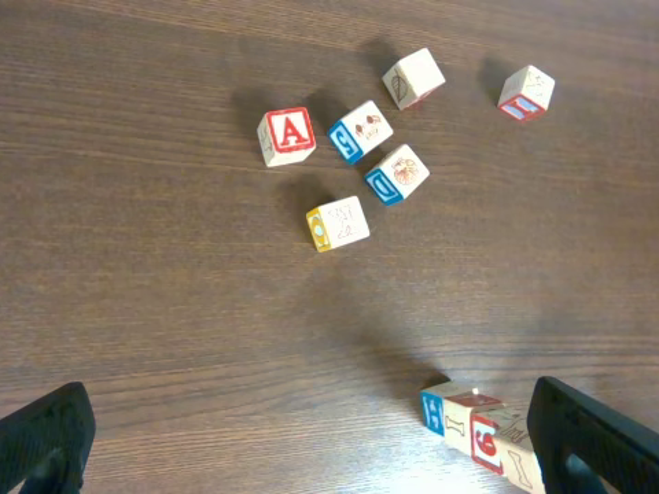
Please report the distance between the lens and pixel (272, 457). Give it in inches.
Pixel (272, 457) sits about 11.8 inches away.
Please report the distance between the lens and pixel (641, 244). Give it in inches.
Pixel (641, 244) sits about 17.9 inches away.
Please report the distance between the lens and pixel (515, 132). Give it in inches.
Pixel (515, 132) sits about 16.4 inches away.
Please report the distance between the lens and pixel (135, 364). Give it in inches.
Pixel (135, 364) sits about 11.0 inches away.
